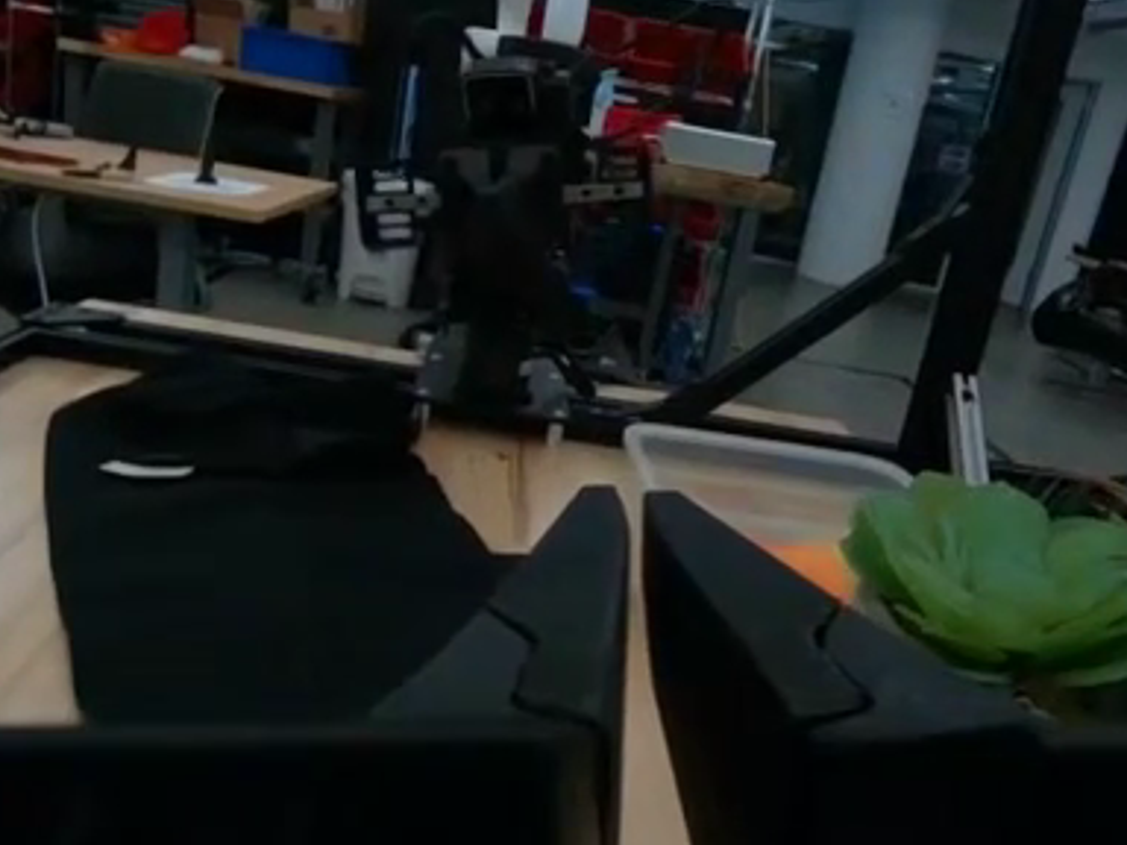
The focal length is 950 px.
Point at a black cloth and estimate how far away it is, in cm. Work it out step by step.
Location: (271, 576)
Edge pixels: (50, 548), (472, 536)
Size in pixels = √((472 - 50)² + (548 - 536)²) = 422 px
Actual size ≈ 22.2 cm
Distance from the camera = focal length × actual size / size in pixels = 950 × 22.2 / 422 = 50.0 cm
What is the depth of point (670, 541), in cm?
9.2
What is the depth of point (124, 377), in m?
0.732
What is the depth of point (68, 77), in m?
3.797
